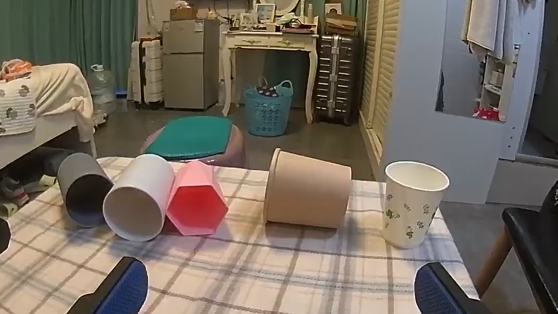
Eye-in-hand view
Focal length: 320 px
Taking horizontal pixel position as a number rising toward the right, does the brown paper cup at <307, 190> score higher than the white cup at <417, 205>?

no

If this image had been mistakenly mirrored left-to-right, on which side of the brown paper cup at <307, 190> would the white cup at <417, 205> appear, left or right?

left

